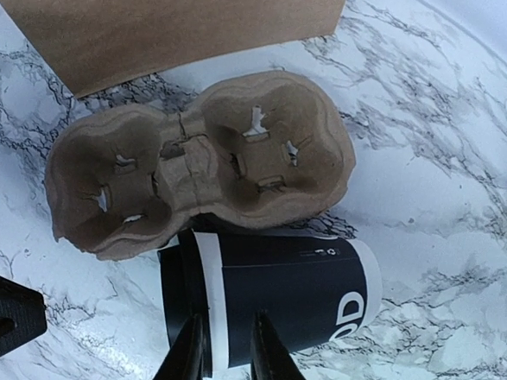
From the fingertips, the distance to the black cup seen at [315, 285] comes to 6.9 centimeters.
Moving straight along its axis, the tool tip reaches the level of the brown cardboard carrier seen at [258, 155] after 15.4 centimeters.
For the TCP to aim directly at the brown cardboard carrier seen at [258, 155], the required in-plane correction is 2.7 centimeters to the right and 0.1 centimeters up.
